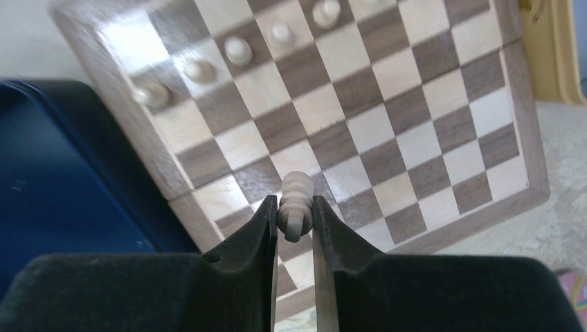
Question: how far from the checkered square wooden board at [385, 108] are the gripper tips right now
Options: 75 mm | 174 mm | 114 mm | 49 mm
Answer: 114 mm

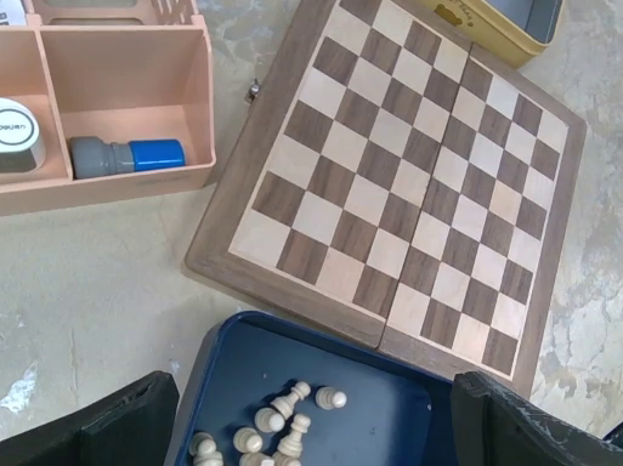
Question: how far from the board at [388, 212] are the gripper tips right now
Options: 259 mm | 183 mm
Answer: 259 mm

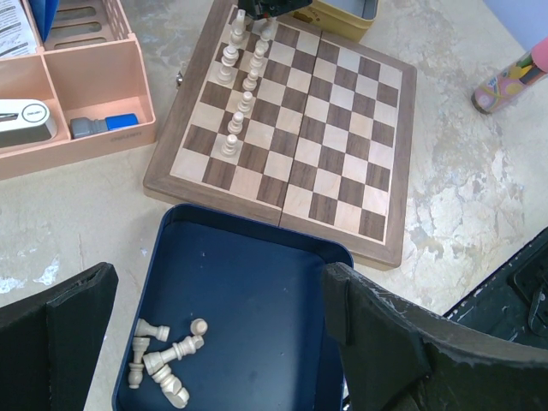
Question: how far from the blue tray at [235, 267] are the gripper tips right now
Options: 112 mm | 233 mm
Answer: 233 mm

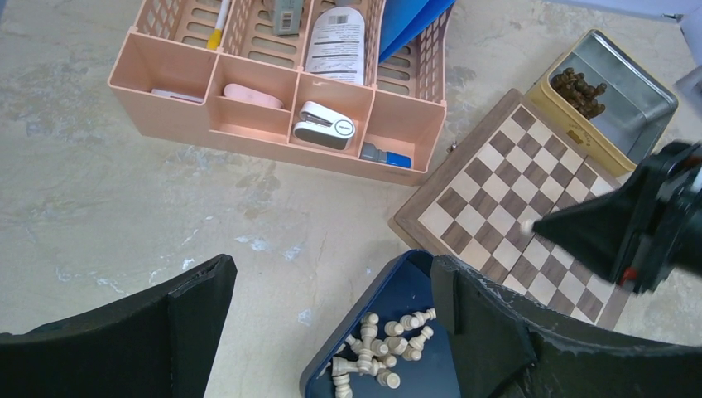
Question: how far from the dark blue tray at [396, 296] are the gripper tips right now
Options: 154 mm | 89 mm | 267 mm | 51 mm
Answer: 267 mm

